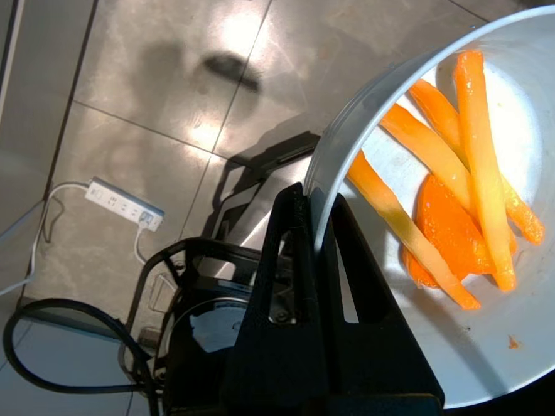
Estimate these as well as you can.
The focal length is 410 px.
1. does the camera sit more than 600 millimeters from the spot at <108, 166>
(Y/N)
Y.
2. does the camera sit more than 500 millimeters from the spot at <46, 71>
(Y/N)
Y.
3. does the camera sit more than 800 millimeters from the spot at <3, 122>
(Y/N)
N.
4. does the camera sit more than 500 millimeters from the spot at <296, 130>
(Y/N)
Y.
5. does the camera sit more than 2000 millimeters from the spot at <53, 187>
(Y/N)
N.
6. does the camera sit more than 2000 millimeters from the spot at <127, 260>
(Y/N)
N.
